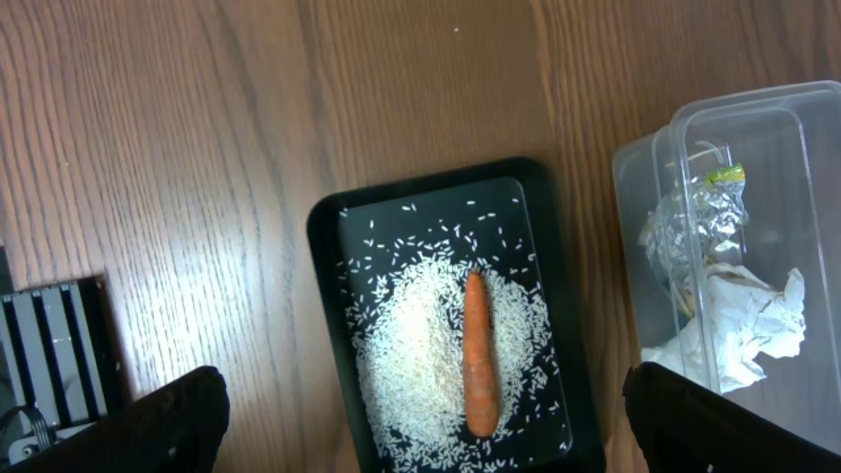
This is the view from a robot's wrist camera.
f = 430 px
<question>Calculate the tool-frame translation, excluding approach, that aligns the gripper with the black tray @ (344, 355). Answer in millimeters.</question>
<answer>left 65 mm, down 168 mm</answer>
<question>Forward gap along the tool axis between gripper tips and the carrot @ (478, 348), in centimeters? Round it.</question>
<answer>approximately 20 cm</answer>
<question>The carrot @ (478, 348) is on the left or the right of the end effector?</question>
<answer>right</answer>
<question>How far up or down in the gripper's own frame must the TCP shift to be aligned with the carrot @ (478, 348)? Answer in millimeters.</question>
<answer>down 162 mm</answer>
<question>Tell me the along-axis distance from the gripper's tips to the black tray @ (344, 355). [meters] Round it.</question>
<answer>approximately 0.20 m</answer>
